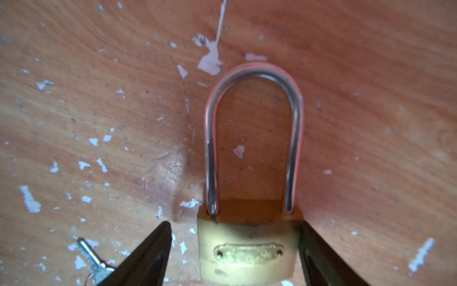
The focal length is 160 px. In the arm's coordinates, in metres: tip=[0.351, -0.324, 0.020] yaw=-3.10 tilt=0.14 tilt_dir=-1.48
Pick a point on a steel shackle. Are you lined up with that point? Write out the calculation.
Steel shackle: at (267, 70)
Spot straight below the gripper: (231, 230)
Gap right in the image ~ 0.017 m
Gap up in the image ~ 0.081 m
Image right, in the arm's axes = (cos(yaw), sin(yaw)) = (cos(-3.10), sin(-3.10)) = (-0.999, -0.042)
Image up, in the arm's axes = (-sin(yaw), cos(yaw)) = (0.042, -0.999)
Move = gap right * image right + gap up * image up = 0.017 * (-0.999, -0.042) + 0.081 * (0.042, -0.999) = (-0.014, -0.082) m
Target = tip + move = (0.351, -0.324) + (-0.014, -0.082) = (0.337, -0.406) m
Length of the move = sqrt((-0.014)**2 + (-0.082)**2) = 0.083 m
Lined up (within 0.02 m)? 0.083 >= 0.02, so no
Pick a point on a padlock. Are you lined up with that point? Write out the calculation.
Padlock: at (248, 230)
Spot straight below the gripper: (231, 230)
Gap right in the image ~ 0.009 m
Gap up in the image ~ 0.010 m
Image right, in the arm's axes = (cos(yaw), sin(yaw)) = (cos(-3.10), sin(-3.10)) = (-0.999, -0.042)
Image up, in the arm's axes = (-sin(yaw), cos(yaw)) = (0.042, -0.999)
Move = gap right * image right + gap up * image up = 0.009 * (-0.999, -0.042) + 0.010 * (0.042, -0.999) = (-0.009, -0.010) m
Target = tip + move = (0.351, -0.324) + (-0.009, -0.010) = (0.342, -0.334) m
Length of the move = sqrt((-0.009)**2 + (-0.010)**2) = 0.013 m
Lined up (within 0.02 m)? 0.013 < 0.02, so yes
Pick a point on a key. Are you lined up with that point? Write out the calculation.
Key: at (100, 270)
Spot straight below the gripper: (231, 230)
Gap right in the image ~ -0.096 m
Gap up in the image ~ -0.046 m
Image right, in the arm's axes = (cos(yaw), sin(yaw)) = (cos(-3.10), sin(-3.10)) = (-0.999, -0.042)
Image up, in the arm's axes = (-sin(yaw), cos(yaw)) = (0.042, -0.999)
Move = gap right * image right + gap up * image up = -0.096 * (-0.999, -0.042) + (-0.046) * (0.042, -0.999) = (0.094, 0.050) m
Target = tip + move = (0.351, -0.324) + (0.094, 0.050) = (0.445, -0.274) m
Length of the move = sqrt(0.094**2 + 0.050**2) = 0.106 m
Lined up (within 0.02 m)? 0.106 >= 0.02, so no
